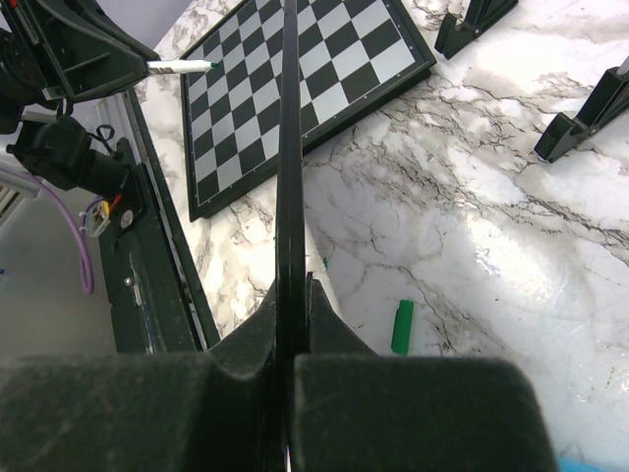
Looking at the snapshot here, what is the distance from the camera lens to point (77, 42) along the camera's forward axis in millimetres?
309

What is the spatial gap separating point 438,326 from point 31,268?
77.1cm

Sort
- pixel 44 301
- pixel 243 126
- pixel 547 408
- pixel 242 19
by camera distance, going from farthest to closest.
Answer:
1. pixel 44 301
2. pixel 242 19
3. pixel 243 126
4. pixel 547 408

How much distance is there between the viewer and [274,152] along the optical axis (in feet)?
1.363

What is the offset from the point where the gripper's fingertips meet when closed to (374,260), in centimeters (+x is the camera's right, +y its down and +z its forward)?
(5.6, -0.1, 18.3)

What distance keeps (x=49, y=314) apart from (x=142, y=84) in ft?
1.426

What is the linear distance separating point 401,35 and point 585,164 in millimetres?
205

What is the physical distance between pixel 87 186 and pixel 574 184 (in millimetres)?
600

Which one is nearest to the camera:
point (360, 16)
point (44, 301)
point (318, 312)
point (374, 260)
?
point (318, 312)

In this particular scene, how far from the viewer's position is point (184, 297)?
0.459 m

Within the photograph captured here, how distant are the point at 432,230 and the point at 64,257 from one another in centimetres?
64.0

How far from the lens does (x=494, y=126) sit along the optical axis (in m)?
0.310

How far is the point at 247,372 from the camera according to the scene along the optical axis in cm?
6.5

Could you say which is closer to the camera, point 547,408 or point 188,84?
point 547,408

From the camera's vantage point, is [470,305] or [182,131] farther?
[182,131]

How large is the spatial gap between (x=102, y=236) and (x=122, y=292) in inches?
5.20

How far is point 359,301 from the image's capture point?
32.8 cm

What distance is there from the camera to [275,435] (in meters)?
0.071

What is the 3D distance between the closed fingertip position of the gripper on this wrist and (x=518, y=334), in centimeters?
18.2

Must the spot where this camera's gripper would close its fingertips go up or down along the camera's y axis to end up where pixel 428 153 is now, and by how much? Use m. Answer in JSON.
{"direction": "up", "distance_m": 0.093}

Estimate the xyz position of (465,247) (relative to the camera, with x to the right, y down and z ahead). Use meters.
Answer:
(0.113, 0.007, 0.293)

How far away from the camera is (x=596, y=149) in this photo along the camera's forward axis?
10.42 inches

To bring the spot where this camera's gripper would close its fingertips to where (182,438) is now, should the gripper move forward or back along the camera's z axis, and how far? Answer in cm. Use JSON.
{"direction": "back", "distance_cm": 11.5}

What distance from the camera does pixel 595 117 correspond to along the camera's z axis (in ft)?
0.815

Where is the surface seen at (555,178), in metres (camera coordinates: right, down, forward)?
(0.171, -0.043, 0.273)

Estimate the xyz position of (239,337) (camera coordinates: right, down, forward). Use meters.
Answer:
(-0.018, 0.023, 0.090)

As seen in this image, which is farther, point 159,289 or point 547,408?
point 159,289
